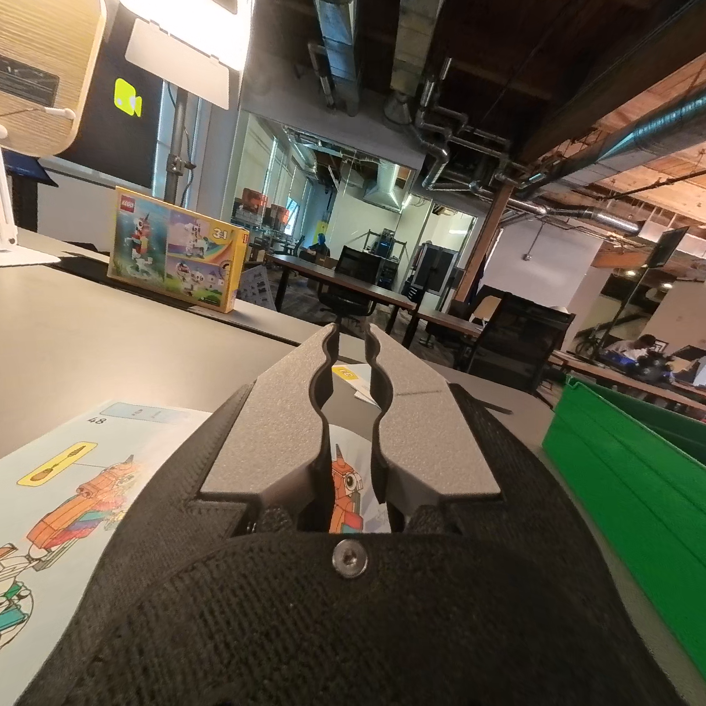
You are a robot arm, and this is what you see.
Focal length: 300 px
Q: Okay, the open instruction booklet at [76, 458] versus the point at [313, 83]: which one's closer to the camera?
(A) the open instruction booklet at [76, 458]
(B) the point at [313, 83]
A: A
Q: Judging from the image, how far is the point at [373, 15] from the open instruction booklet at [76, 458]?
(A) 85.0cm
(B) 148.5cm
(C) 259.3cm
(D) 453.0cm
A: D
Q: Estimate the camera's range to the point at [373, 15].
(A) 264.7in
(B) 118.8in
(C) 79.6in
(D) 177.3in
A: B
